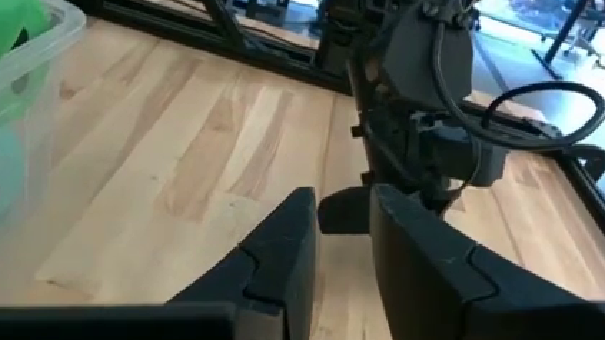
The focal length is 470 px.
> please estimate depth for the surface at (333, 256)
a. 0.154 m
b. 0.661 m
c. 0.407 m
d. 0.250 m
c.
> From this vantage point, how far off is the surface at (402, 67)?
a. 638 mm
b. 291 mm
b.
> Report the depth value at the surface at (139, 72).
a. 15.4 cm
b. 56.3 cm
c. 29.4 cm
b.
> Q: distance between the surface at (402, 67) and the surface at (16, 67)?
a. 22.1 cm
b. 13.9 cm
a.
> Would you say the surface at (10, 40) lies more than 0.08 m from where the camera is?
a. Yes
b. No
a.
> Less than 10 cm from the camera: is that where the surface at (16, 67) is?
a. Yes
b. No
b.
